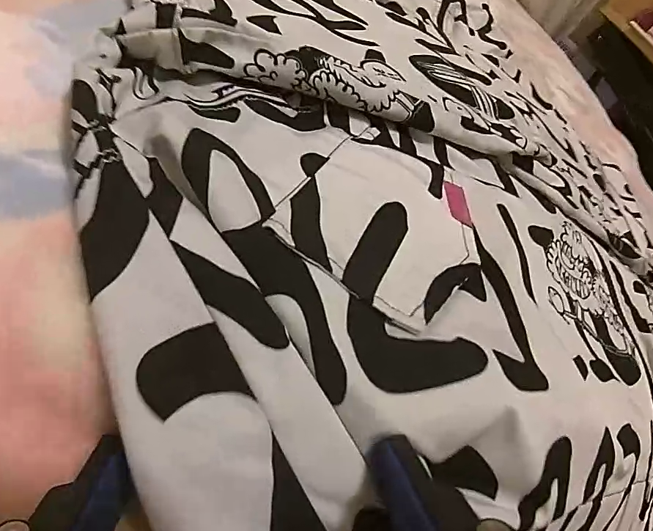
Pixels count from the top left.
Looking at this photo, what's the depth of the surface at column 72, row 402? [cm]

9.6cm

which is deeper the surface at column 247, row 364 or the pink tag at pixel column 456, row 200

the pink tag at pixel column 456, row 200

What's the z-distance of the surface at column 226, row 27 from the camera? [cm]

20.3cm

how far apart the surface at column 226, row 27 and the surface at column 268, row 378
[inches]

7.0in

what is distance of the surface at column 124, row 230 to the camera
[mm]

115mm

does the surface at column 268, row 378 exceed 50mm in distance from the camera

yes

